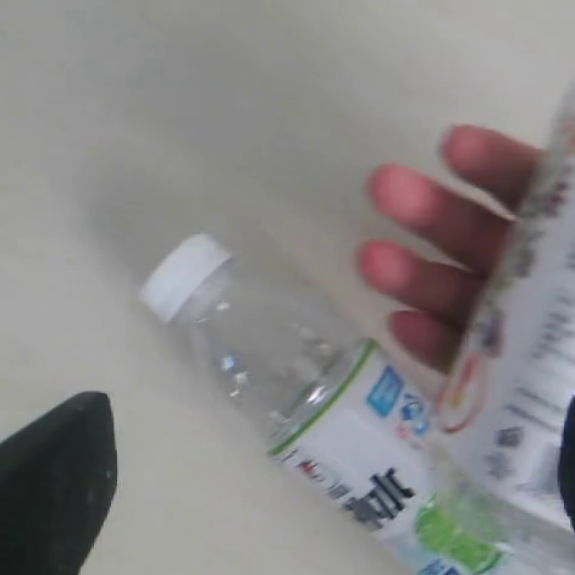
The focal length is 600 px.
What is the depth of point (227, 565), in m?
0.306
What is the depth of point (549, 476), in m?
0.132
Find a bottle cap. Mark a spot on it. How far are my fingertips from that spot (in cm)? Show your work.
Where the fingertips would meet: at (345, 437), depth ≈ 12.0 cm
Bottle cap: at (202, 250), depth ≈ 25.9 cm
Ahead = object depth − fingertip depth = 25.9 − 12.0 = 13.9 cm
Right of the fingertips ≈ -6.0 cm
Down from the fingertips ≈ -4.1 cm
Distance = √(ahead² + right² + down²) = √(13.9² + (-6.0)² + (-4.1)²) = 15.7 cm
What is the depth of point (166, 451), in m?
0.303
